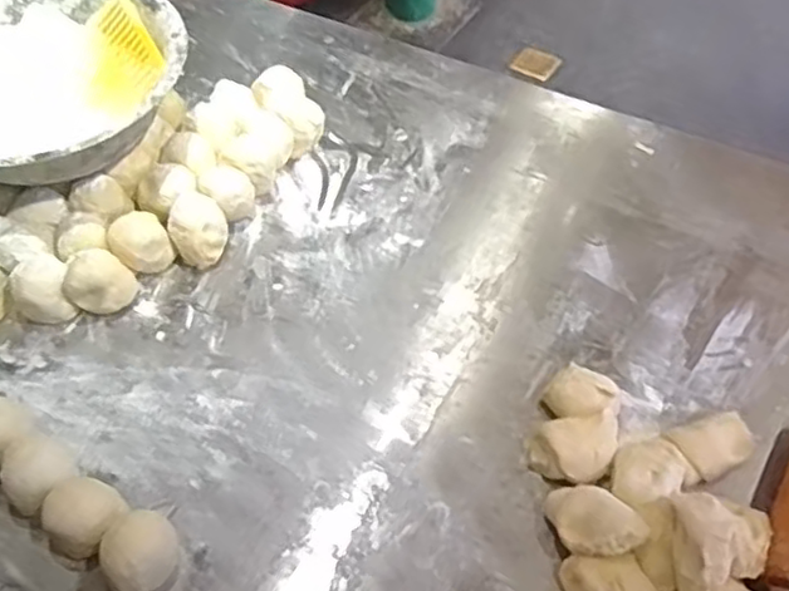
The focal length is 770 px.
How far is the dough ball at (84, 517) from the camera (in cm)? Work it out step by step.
Edge pixels: (104, 482), (53, 550)
Real span: about 6.2 cm
Apparent span = sqrt((104 - 53)^2 + (550 - 482)^2) = 85 px
Distance = focal length * real span / apparent span = 770 * 6.2 / 85 = 56.2 cm
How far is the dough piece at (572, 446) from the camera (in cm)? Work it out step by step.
Edge pixels: (527, 445), (618, 445)
Real span: about 7.2 cm
Apparent span = 618 - 527 = 91 px
Distance = focal length * real span / apparent span = 770 * 7.2 / 91 = 60.9 cm
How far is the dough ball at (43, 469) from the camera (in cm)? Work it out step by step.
Edge pixels: (9, 504), (68, 448)
Real span: about 6.2 cm
Apparent span = sqrt((68 - 9)^2 + (504 - 448)^2) = 81 px
Distance = focal length * real span / apparent span = 770 * 6.2 / 81 = 58.9 cm
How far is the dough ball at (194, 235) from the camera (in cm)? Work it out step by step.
Edge pixels: (198, 191), (198, 269)
Real span: about 7.4 cm
Apparent span = 269 - 191 = 78 px
Distance = focal length * real span / apparent span = 770 * 7.4 / 78 = 73.1 cm
